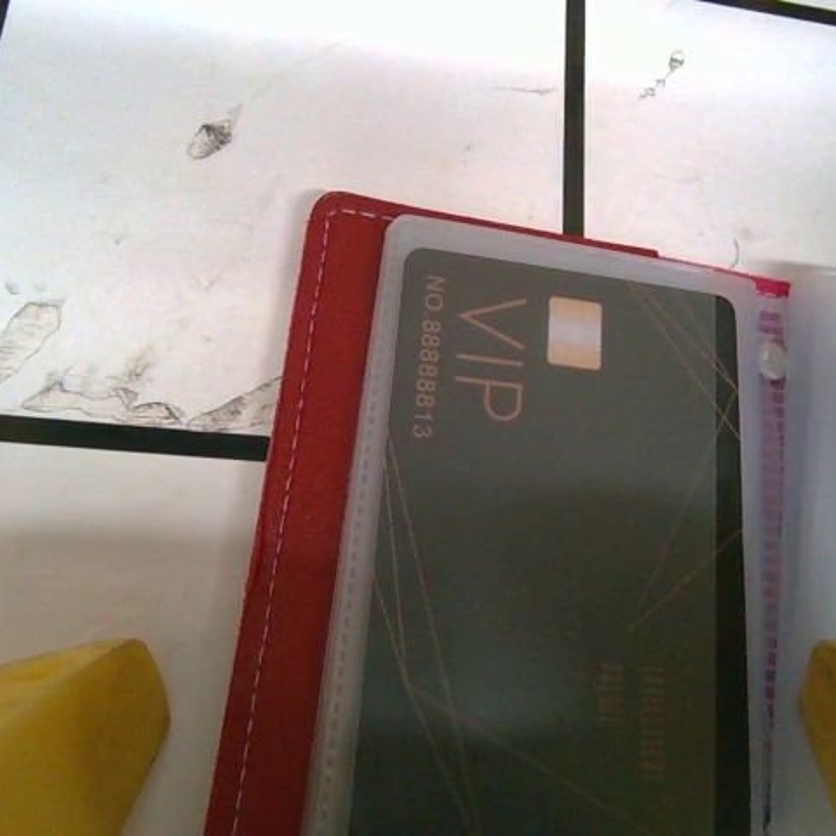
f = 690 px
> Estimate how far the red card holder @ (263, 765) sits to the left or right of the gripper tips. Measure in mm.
Left: 27 millimetres
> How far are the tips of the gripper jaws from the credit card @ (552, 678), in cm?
1.0 centimetres
